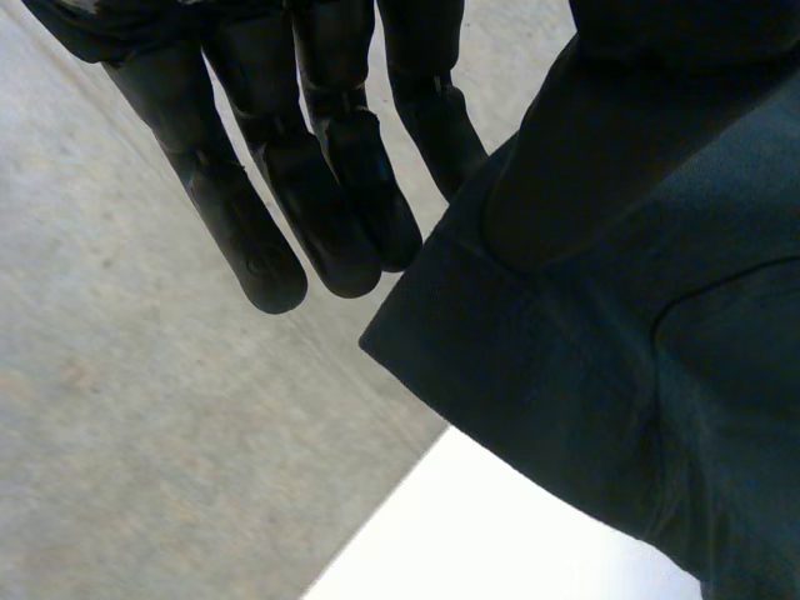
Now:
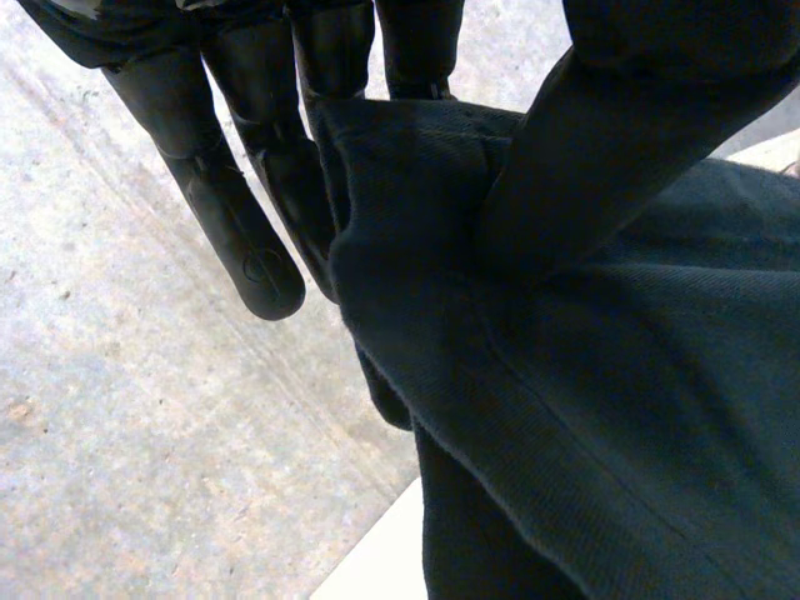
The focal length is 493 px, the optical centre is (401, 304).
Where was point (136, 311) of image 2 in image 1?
[173, 278]
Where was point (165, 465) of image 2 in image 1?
[207, 423]
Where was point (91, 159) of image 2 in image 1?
[124, 131]
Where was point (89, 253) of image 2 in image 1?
[126, 222]
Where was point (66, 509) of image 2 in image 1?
[118, 463]
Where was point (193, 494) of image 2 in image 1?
[234, 450]
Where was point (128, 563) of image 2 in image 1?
[177, 513]
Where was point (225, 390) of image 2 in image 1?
[259, 351]
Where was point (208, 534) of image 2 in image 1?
[249, 487]
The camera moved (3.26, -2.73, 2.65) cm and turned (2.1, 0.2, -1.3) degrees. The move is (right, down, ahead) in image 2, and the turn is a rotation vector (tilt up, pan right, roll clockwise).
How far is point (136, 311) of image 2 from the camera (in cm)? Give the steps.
Match in image 1: (173, 278)
Lens distortion: small
With the camera's turn undone = (173, 278) rotated by (-2.1, -0.2, 1.3) degrees = (172, 291)
Shift in x = 172 - 136 = 36 px
Pixels from centre = 172 - 401 = -229 px
Depth = (focal length * move right - pixels from centre * move ahead) / shift = (493 * 3.26 - (-229) * 2.65) / 36 = (1607.18 - (-606.85)) / 36 = 2214.03 / 36 = 61.5 cm
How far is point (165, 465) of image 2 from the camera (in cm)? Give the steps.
Match in image 1: (207, 423)
Lens distortion: small
With the camera's turn undone = (207, 423) rotated by (-2.1, -0.2, 1.3) degrees = (200, 438)
Shift in x = 200 - 165 = 35 px
Pixels from centre = 200 - 401 = -201 px
Depth = (focal length * move right - pixels from centre * move ahead) / shift = (493 * 3.26 - (-201) * 2.65) / 35 = (1607.18 - (-532.65)) / 35 = 2139.83 / 35 = 61.1 cm
